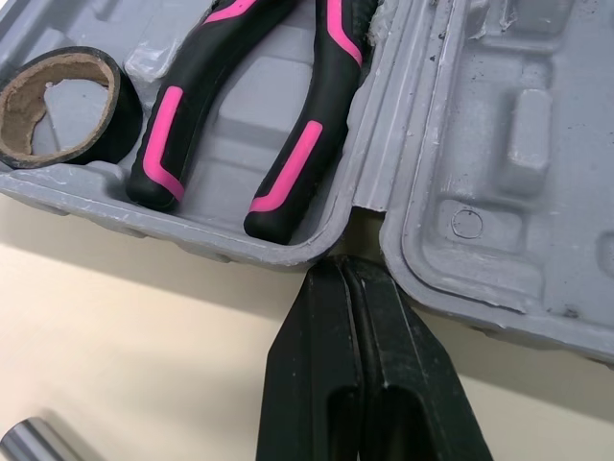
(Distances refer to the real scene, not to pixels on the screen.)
The distance of point [290, 215] from point [486, 312] is about 0.046 meters.
The 3D distance between point [54, 309] and point [424, 207] comes to 0.106 meters.
In this image, point [166, 89] is behind point [486, 312] by roughly 0.029 meters.
The camera is separated from point [290, 215] by 0.089 meters.
From the viewpoint of this photo, point [424, 207] is 0.081 meters away.
From the viewpoint of this photo, point [343, 141] is 0.099 meters away.
